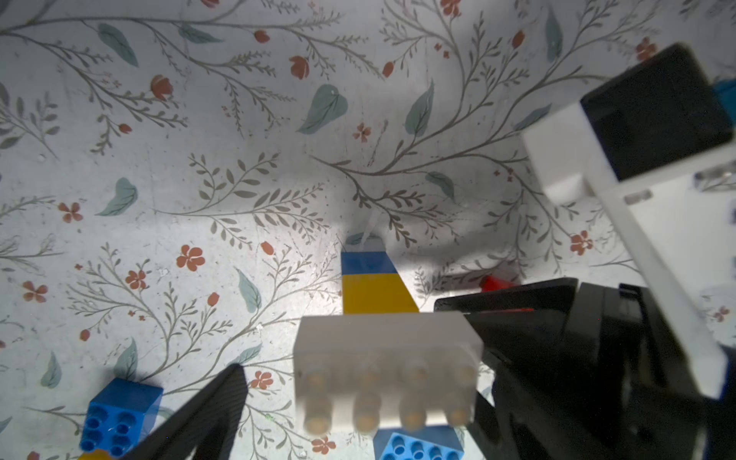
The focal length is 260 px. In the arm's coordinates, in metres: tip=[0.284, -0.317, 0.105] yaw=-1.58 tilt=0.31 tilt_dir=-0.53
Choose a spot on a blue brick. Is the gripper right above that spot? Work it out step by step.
Blue brick: pixel (124, 409)
Going straight down, the gripper lands at: (367, 375)
Error right in the picture ≈ -0.143 m
Error up in the picture ≈ -0.066 m
Picture right, in the arm's axes = (cos(yaw), sin(yaw)) = (cos(-1.58), sin(-1.58)) = (-0.009, -1.000)
Picture up, in the arm's axes = (-sin(yaw), cos(yaw)) = (1.000, -0.009)
Move = error right × picture right + error up × picture up = -0.143 × (-0.009, -1.000) + (-0.066) × (1.000, -0.009) = (-0.065, 0.144) m
Goal = tip + move = (0.284, -0.317) + (-0.065, 0.144) = (0.219, -0.173) m
Length of the move = √((-0.065)² + 0.144²) = 0.158 m
Lined up (within 0.02 m)? 0.158 ≥ 0.02, so no
